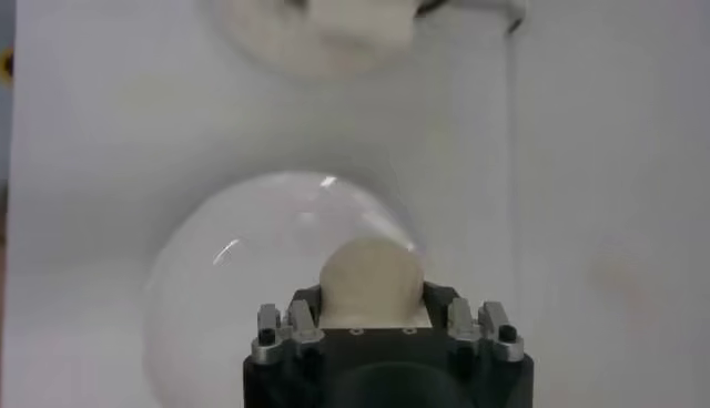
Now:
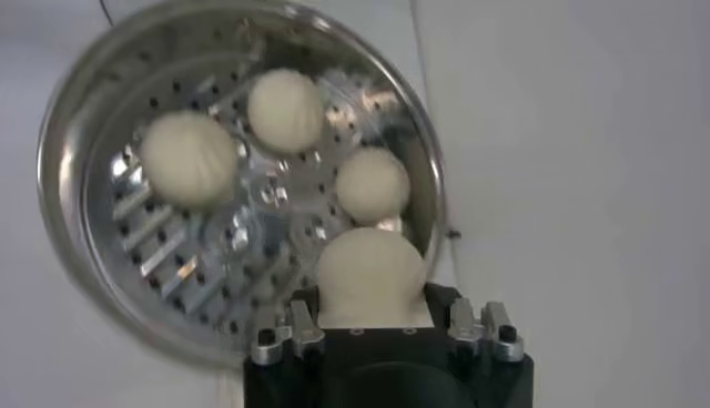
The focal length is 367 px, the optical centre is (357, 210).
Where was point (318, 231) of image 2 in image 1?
out of view
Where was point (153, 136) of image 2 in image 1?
out of view
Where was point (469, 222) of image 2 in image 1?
[531, 20]
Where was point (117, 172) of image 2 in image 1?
out of view
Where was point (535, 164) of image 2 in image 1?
out of view
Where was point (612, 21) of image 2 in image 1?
out of view
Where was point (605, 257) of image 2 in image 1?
out of view
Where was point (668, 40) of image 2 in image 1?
out of view
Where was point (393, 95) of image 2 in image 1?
out of view
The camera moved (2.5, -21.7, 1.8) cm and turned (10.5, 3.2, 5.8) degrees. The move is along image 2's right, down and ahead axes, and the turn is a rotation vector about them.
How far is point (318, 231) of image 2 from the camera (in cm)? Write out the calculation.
Match in image 1: out of view, so can't triangulate
Depth by eye ≈ 34.9 cm
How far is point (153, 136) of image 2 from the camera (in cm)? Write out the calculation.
Match in image 1: out of view, so can't triangulate
Depth by eye ≈ 27.5 cm
